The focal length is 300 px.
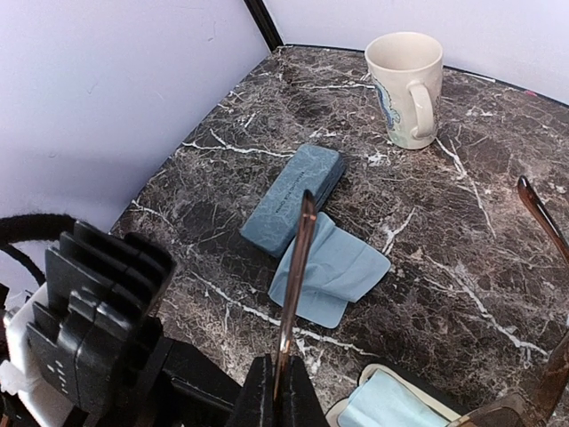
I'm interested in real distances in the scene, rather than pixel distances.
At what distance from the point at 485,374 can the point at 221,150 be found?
0.523 m

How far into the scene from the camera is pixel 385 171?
1.277ft

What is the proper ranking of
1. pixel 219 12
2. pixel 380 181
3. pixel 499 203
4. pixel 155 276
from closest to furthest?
pixel 155 276
pixel 499 203
pixel 380 181
pixel 219 12

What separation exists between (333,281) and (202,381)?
23.6 centimetres

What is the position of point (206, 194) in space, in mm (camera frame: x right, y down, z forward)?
(-116, -33, 503)

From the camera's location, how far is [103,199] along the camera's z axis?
22.69 inches

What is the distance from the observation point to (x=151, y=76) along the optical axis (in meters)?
0.558

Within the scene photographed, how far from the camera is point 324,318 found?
1.060 feet

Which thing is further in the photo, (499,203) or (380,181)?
(380,181)

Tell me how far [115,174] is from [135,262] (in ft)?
1.999

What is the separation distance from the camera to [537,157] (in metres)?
0.302

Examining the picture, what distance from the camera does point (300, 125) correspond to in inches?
19.68

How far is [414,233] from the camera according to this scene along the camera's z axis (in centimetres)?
33.2

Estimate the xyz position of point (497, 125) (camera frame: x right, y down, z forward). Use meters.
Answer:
(0.320, -0.128, 0.349)

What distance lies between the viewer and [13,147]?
40.5cm

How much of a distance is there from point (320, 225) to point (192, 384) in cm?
29.1

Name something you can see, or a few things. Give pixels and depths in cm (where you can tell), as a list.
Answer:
- blue cloth [333, 267]: 34.9 cm
- grey-blue case [293, 196]
- thin brownish-framed sunglasses [292, 285]

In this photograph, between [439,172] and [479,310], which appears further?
[439,172]
